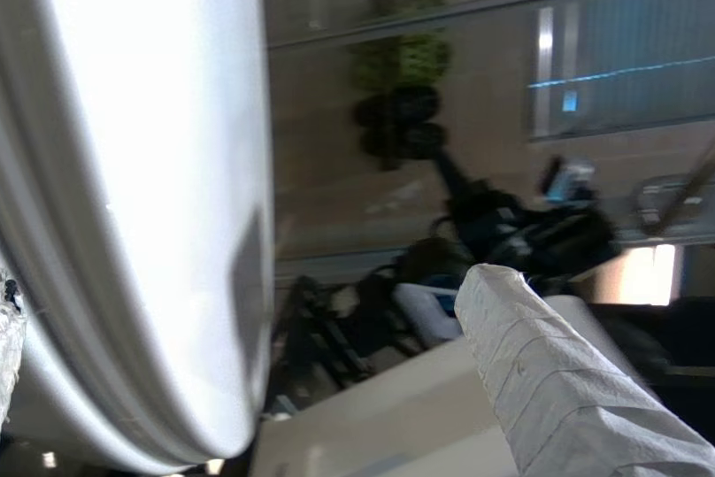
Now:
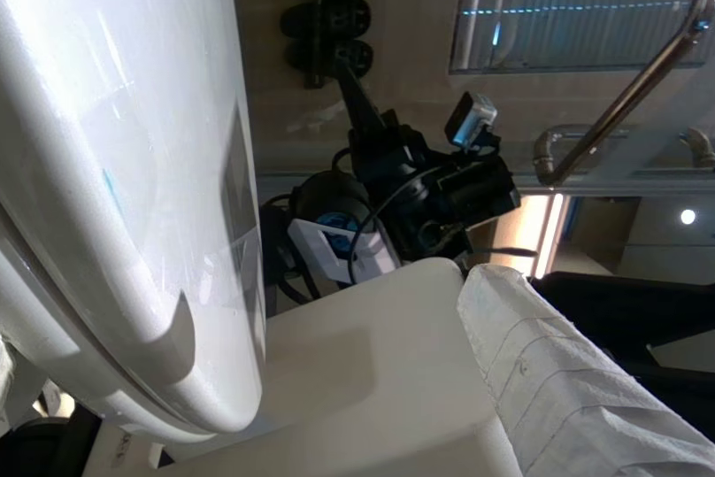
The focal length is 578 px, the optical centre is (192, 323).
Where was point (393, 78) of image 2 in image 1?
[470, 152]
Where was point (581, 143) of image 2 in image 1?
[681, 193]
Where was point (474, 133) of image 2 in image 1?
[569, 190]
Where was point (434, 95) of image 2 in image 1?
[512, 164]
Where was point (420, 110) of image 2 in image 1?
[503, 178]
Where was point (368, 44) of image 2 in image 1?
[439, 125]
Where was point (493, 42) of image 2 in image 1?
[568, 108]
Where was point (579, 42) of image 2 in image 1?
[660, 98]
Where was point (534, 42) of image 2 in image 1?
[612, 103]
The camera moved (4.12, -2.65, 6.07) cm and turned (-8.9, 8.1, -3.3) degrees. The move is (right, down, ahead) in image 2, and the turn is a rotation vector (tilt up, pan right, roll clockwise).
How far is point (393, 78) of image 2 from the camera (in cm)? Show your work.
In image 1: (470, 152)
Lens distortion: small
With the camera's turn undone = (470, 152) rotated by (8.9, -8.1, 3.3) degrees = (399, 77)
Parallax in x = 399 - 393 = 6 px, too small to triangulate
Estimated depth ≈ 151.5 cm
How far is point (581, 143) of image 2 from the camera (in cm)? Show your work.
In image 1: (681, 193)
Lens distortion: small
With the camera's turn undone = (681, 193) rotated by (8.9, -8.1, 3.3) degrees = (580, 138)
Parallax in y = 138 - 143 = -5 px, too small to triangulate
Estimated depth ≈ 79.0 cm
